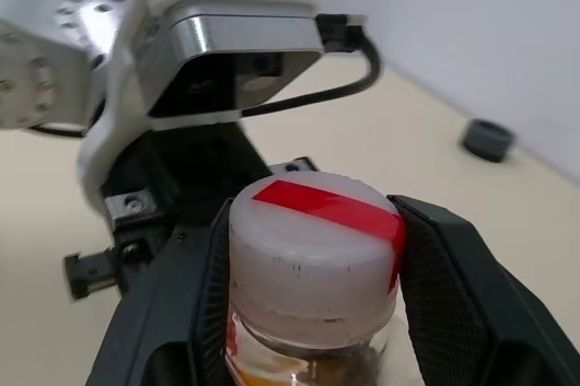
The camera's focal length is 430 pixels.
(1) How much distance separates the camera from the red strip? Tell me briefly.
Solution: Approximately 9.3 cm.
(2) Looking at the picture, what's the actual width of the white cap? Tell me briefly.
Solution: Probably around 3.4 cm.
